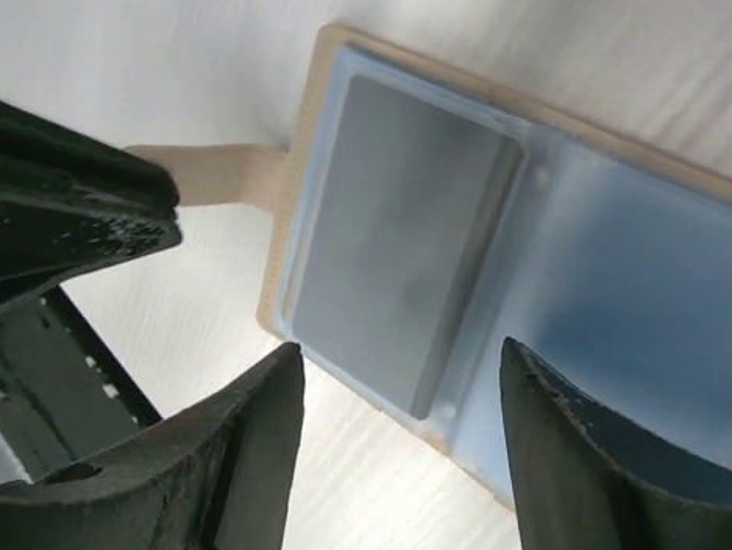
- In this picture, how far from the camera is the card holder at 668,285? Tell me briefly.
- Close to 5.2 in.
- Depth reading at pixel 707,110? Tell me briefly.
- About 4.9 in.
- How far does the grey card at 389,238 lie from the point of view of this shot? Tell me briefly.
- Close to 7.0 in.
- distance from the card holder at 668,285 to the grey card at 389,238? Tell me briefly.
- Around 3.0 in, point to point.
